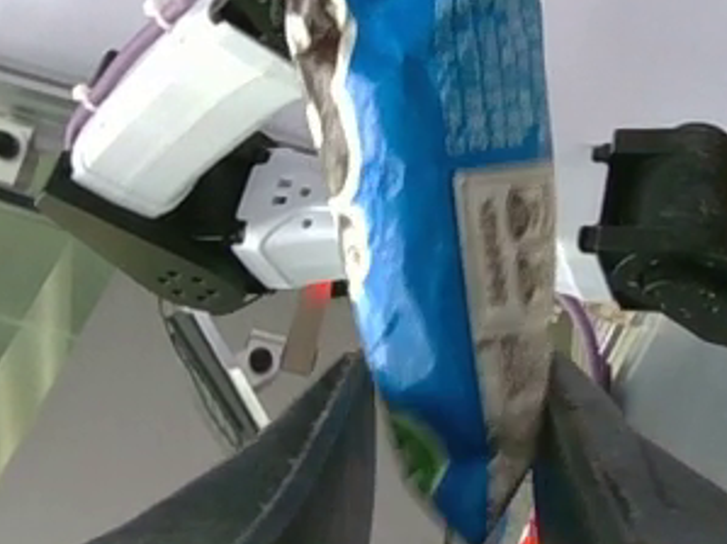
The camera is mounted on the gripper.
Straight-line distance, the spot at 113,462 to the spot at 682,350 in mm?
1965 millimetres

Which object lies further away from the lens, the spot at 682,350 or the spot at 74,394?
the spot at 74,394

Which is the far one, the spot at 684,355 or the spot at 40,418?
the spot at 40,418

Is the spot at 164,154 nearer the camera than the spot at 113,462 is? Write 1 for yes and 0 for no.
1

